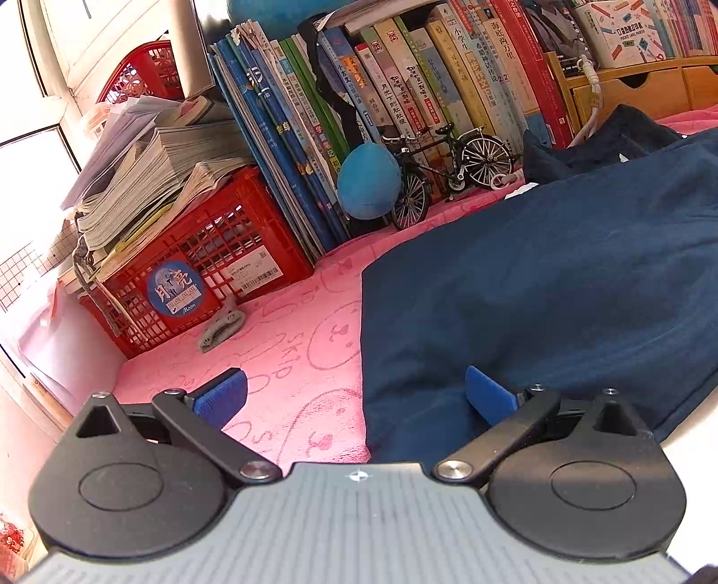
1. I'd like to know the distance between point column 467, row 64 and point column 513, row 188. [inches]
6.4 in
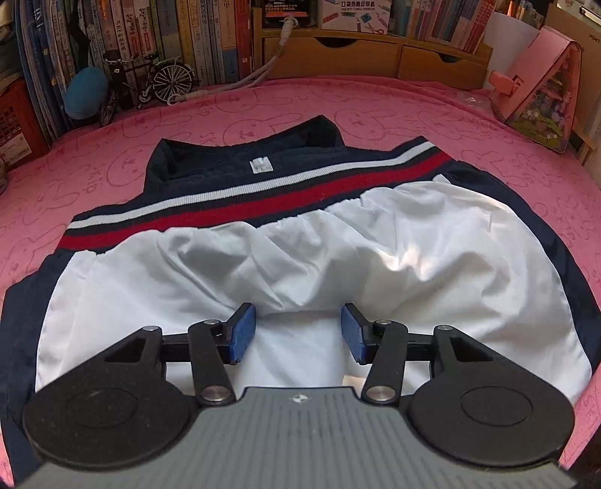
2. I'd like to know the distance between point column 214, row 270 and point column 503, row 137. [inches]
18.4 in
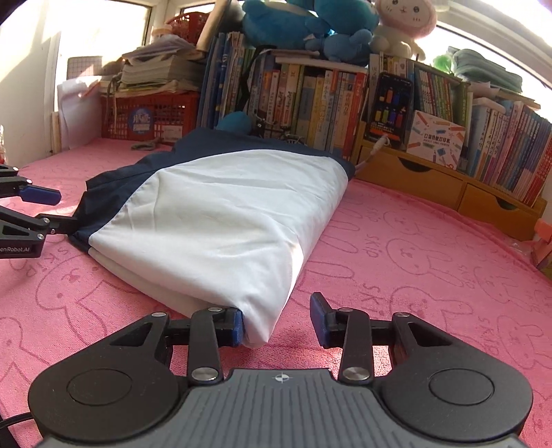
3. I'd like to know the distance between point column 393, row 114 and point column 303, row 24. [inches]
10.9 in
